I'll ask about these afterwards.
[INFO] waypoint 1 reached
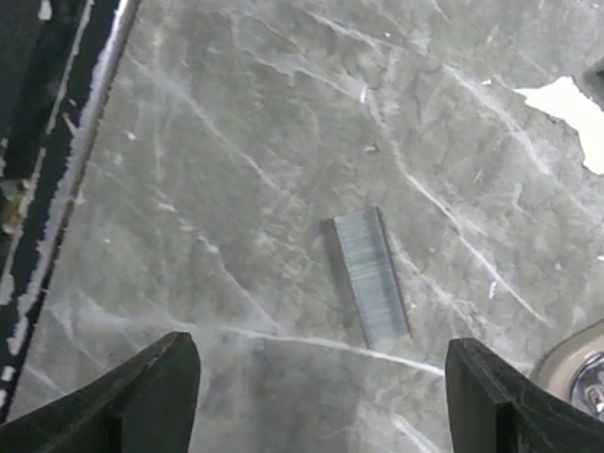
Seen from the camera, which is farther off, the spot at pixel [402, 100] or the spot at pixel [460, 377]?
The spot at pixel [402, 100]
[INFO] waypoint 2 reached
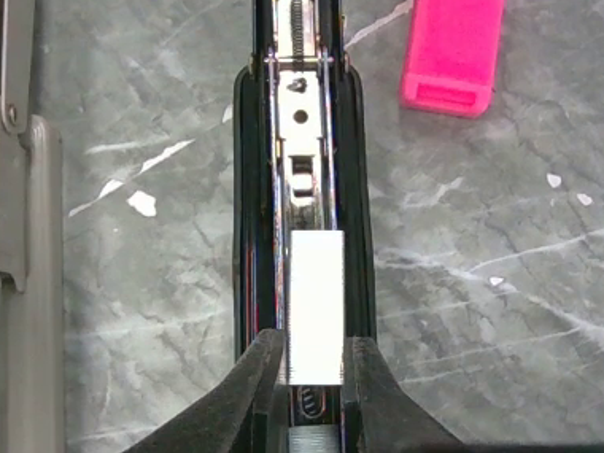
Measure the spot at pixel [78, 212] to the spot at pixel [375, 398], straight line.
Roughly 13.1 centimetres
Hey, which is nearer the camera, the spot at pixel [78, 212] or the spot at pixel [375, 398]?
The spot at pixel [375, 398]
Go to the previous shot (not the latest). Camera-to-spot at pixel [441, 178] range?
Roughly 18.5 centimetres
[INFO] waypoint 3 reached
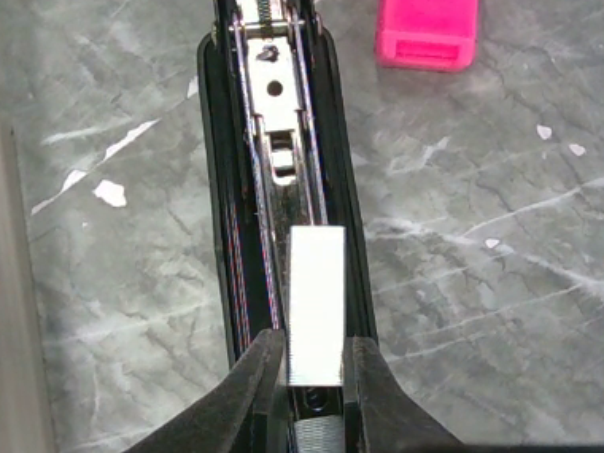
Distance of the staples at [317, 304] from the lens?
Roughly 14.7 centimetres
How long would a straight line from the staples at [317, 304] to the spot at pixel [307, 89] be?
Roughly 5.2 centimetres
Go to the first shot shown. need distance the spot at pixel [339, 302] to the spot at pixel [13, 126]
Roughly 9.9 centimetres
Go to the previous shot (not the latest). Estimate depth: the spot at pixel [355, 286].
Roughly 18.2 centimetres
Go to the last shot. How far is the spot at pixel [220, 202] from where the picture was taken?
Roughly 18.2 centimetres
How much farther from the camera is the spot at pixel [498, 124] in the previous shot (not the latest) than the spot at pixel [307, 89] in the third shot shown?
4.1 centimetres
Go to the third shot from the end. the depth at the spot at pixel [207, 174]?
Roughly 18.9 centimetres
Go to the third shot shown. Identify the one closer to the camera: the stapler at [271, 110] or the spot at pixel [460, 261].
The stapler at [271, 110]
